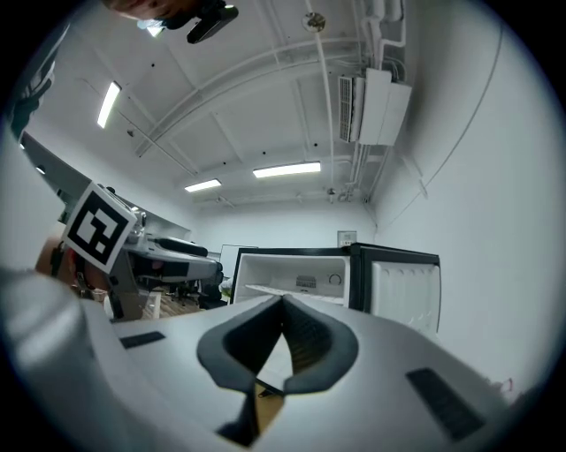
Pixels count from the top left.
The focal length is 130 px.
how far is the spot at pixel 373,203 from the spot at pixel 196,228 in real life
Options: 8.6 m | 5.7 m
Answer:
5.7 m
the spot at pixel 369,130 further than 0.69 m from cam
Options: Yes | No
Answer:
Yes
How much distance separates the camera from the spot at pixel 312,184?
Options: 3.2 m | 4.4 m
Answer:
3.2 m
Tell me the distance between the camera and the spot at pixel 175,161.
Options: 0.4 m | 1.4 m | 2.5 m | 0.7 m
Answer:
2.5 m
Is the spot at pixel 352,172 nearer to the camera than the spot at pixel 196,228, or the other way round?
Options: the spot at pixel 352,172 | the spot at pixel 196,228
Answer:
the spot at pixel 352,172
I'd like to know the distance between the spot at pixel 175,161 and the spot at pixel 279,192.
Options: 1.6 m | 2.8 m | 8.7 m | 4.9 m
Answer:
2.8 m
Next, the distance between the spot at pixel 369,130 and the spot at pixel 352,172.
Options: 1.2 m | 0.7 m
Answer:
1.2 m
